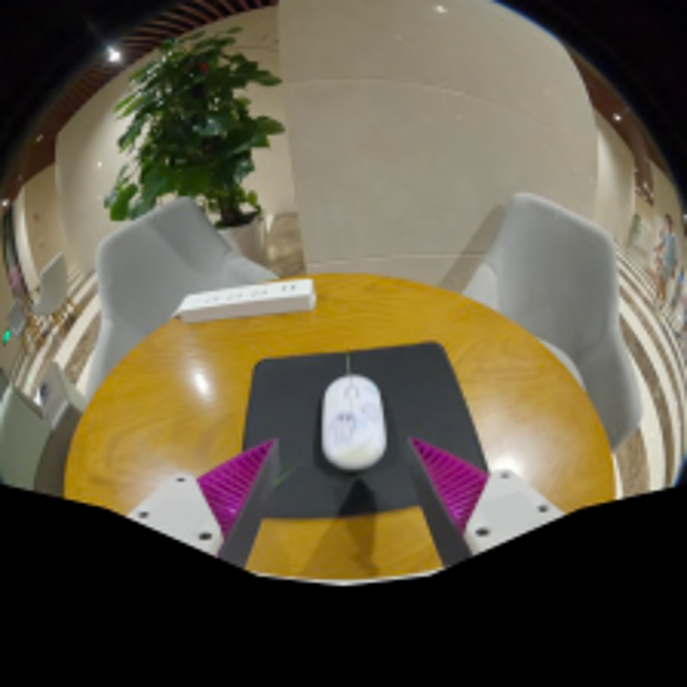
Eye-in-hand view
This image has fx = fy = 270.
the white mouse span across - 5.5cm
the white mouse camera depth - 23.3cm
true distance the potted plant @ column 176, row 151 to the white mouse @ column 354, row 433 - 150.2cm
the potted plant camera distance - 87.2cm
